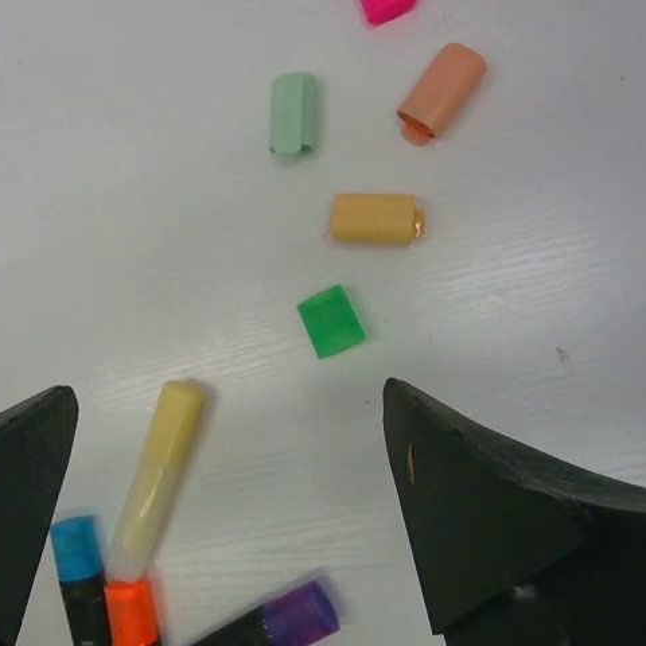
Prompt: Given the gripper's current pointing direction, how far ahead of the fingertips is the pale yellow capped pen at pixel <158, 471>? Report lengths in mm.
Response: 44 mm in the pointing direction.

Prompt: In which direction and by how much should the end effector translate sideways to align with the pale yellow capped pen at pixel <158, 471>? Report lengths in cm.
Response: Estimate: 4 cm to the left.

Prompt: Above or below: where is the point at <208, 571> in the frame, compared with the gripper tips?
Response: The point at <208, 571> appears below the gripper tips in the frame.

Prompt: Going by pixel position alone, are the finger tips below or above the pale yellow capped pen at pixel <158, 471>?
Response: The finger tips appear above the pale yellow capped pen at pixel <158, 471> in the shot.

